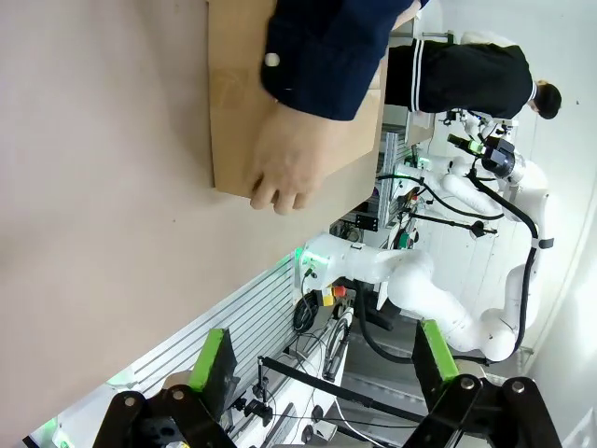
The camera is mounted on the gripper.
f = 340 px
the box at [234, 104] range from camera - 0.321m
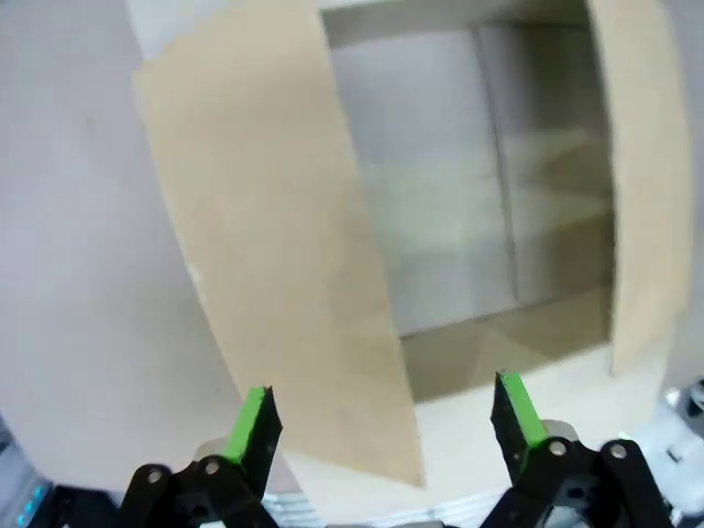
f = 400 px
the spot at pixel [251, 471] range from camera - 0.105m
